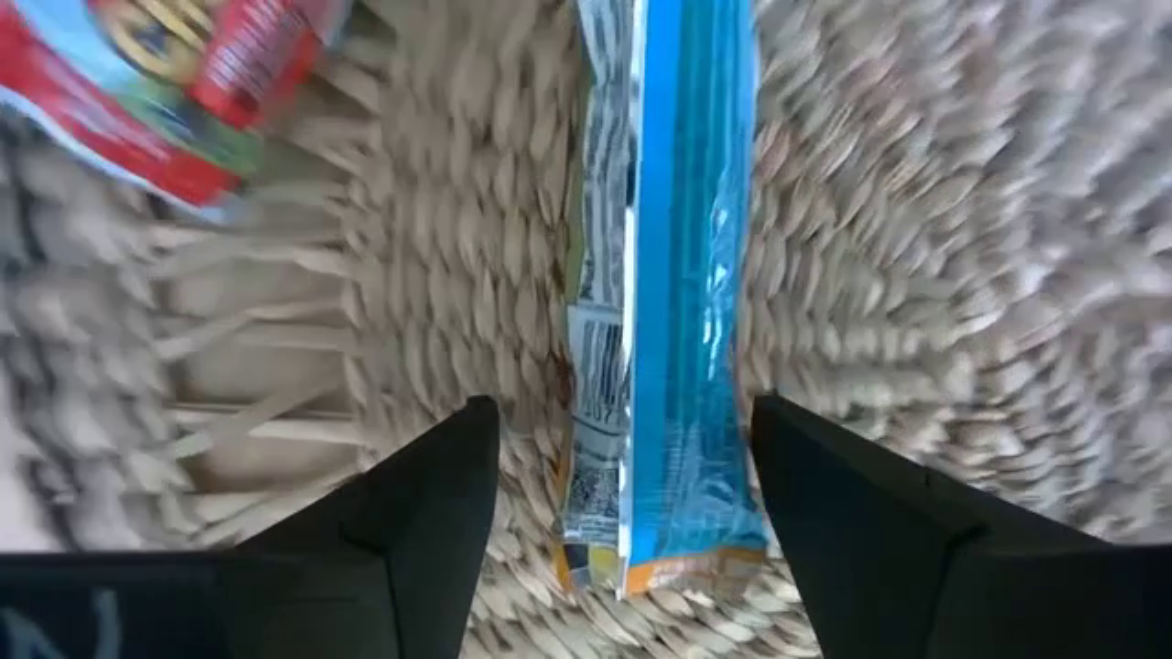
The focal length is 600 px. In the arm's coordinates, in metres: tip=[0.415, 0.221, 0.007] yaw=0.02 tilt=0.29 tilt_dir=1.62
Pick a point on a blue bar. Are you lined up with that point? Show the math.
Blue bar: at (687, 275)
Where the gripper would land: (639, 426)
Gap right in the image ≈ 0.006 m
Gap up in the image ≈ 0.028 m
Image right, in the arm's axes = (cos(yaw), sin(yaw)) = (cos(0.02), sin(0.02)) = (1.000, 0.020)
Image up, in the arm's axes = (-sin(yaw), cos(yaw)) = (-0.020, 1.000)
Move = gap right × image right + gap up × image up = 0.006 × (1.000, 0.020) + 0.028 × (-0.020, 1.000) = (0.005, 0.028) m
Target = tip + move = (0.415, 0.221) + (0.005, 0.028) = (0.420, 0.249) m
Length of the move = √(0.005² + 0.028²) = 0.028 m
Lined up (within 0.02 m)? 0.028 ≥ 0.02, so no
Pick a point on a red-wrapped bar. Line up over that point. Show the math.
Red-wrapped bar: at (184, 92)
Where the gripper would land: (639, 426)
Gap right in the image ≈ -0.068 m
Gap up in the image ≈ 0.053 m
Image right, in the arm's axes = (cos(yaw), sin(yaw)) = (cos(0.02), sin(0.02)) = (1.000, 0.020)
Image up, in the arm's axes = (-sin(yaw), cos(yaw)) = (-0.020, 1.000)
Move = gap right × image right + gap up × image up = -0.068 × (1.000, 0.020) + 0.053 × (-0.020, 1.000) = (-0.069, 0.052) m
Target = tip + move = (0.415, 0.221) + (-0.069, 0.052) = (0.346, 0.273) m
Length of the move = √((-0.069)² + 0.052²) = 0.086 m
Already lined up (within 0.02 m)? 0.086 ≥ 0.02, so no
